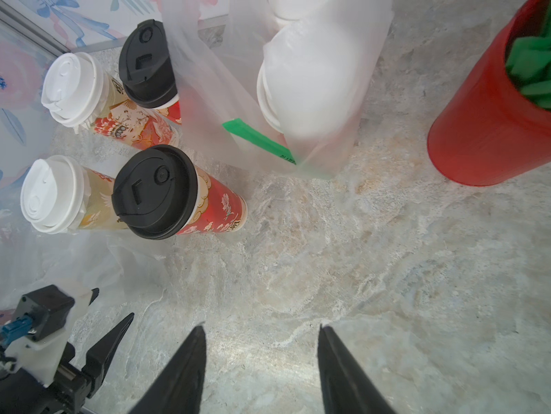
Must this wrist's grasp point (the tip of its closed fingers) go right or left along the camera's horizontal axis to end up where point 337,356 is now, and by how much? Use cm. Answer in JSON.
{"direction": "right", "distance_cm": 2.3}

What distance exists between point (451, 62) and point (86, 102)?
0.48 meters

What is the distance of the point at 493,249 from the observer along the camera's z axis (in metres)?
0.28

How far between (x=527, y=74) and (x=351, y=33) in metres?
0.12

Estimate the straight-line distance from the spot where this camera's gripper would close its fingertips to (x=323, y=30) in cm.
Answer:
19.9

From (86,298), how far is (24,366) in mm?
78

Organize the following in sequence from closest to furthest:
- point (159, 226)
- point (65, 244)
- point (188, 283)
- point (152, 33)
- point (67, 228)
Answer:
point (159, 226) < point (152, 33) < point (67, 228) < point (188, 283) < point (65, 244)

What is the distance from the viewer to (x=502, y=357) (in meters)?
0.27

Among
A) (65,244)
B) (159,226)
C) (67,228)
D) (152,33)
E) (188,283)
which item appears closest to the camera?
(159,226)

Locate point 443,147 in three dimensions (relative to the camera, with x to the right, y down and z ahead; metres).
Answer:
(0.191, -0.063, 0.272)

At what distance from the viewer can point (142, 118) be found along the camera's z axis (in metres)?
0.35

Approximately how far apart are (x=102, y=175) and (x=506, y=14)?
1.882 feet

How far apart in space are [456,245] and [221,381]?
373mm

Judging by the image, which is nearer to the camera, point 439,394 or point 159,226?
point 159,226

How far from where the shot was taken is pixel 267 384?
0.33 m

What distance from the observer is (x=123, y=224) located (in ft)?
1.12

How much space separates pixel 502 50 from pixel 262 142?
18.4 cm

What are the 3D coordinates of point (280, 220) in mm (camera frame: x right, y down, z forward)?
(6, 20, 363)

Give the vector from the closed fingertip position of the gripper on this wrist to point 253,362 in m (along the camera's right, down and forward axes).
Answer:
(-0.030, 0.164, 0.248)

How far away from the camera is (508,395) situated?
0.26 m

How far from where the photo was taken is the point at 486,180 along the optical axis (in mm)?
278

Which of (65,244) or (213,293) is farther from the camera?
(65,244)

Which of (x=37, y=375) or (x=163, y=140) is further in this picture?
(x=163, y=140)

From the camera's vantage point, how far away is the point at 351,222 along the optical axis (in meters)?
0.33

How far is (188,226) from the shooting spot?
0.779 ft

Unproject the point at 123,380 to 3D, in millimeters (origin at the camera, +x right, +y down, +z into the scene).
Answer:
(-271, 286, 399)

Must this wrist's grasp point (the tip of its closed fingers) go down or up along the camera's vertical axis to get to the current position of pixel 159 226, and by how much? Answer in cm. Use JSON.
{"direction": "up", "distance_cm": 3.3}
